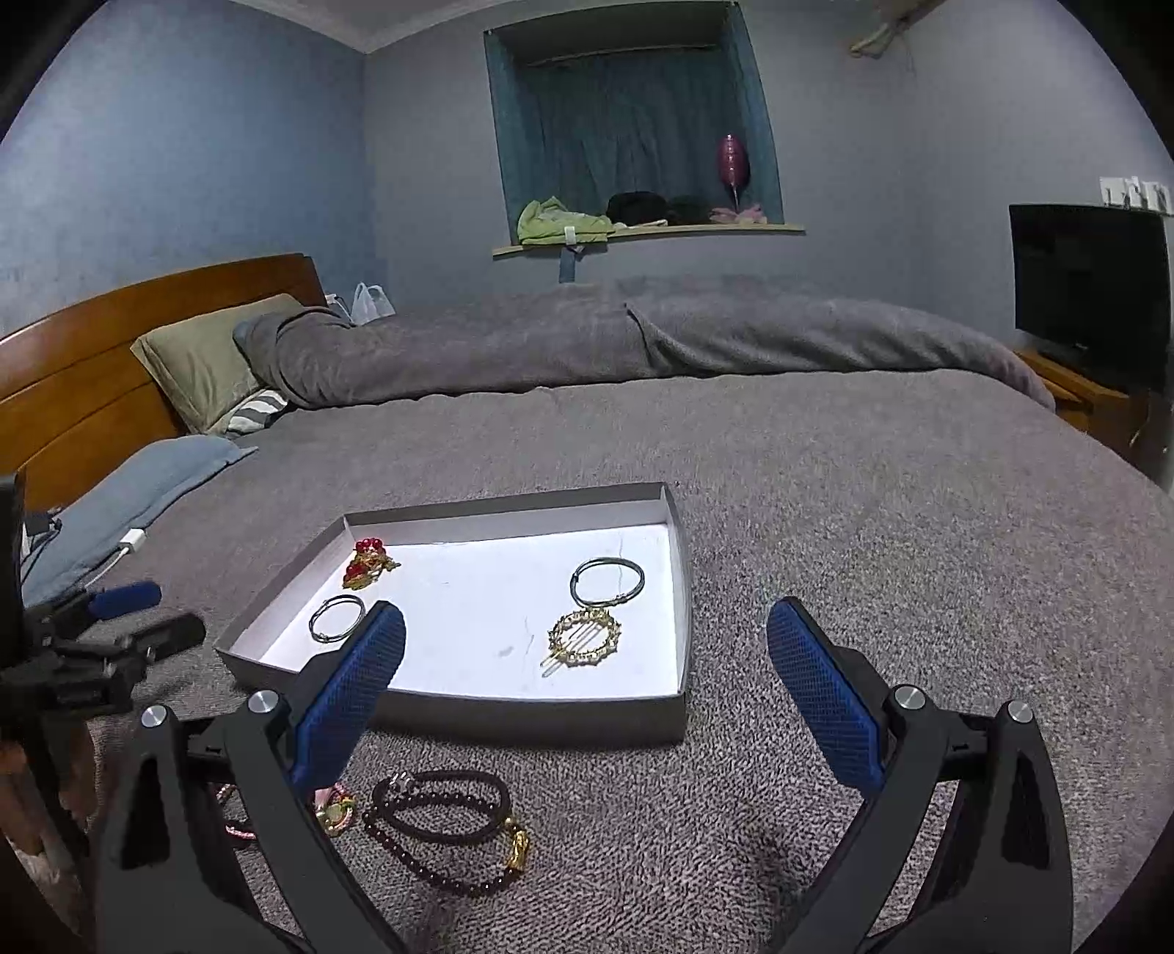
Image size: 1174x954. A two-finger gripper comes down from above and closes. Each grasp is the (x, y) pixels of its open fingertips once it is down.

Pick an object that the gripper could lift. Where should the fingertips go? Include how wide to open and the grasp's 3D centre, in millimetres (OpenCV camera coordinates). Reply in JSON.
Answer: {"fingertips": [[646, 630], [739, 691]], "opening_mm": 63, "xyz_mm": [53, 87, 204]}

